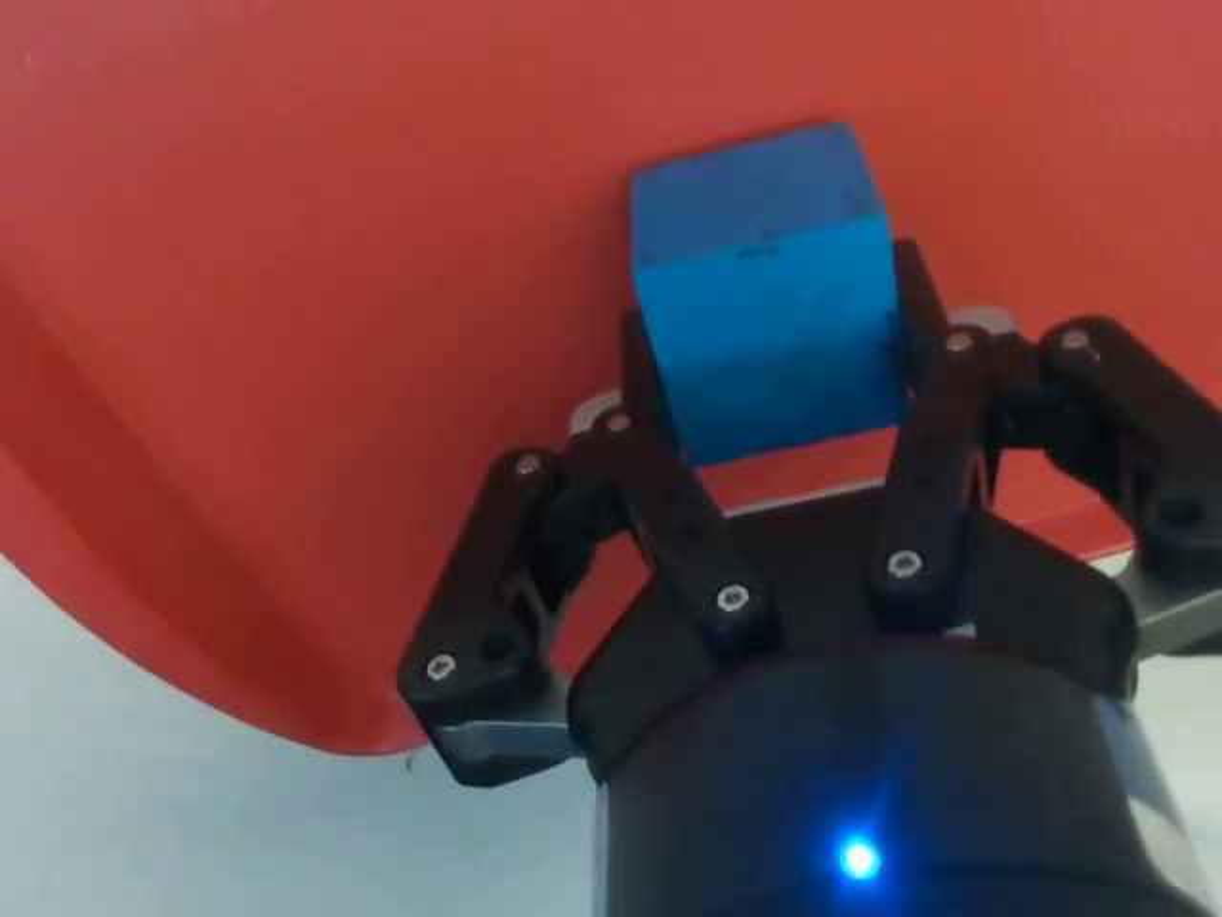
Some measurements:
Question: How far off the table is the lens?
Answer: It's 248 millimetres up.

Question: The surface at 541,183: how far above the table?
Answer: Its height is 0 millimetres.

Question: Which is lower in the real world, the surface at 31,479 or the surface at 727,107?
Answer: It's the surface at 727,107.

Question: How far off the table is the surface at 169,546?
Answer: Its height is 18 millimetres.

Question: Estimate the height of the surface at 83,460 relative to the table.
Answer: Its height is 18 millimetres.

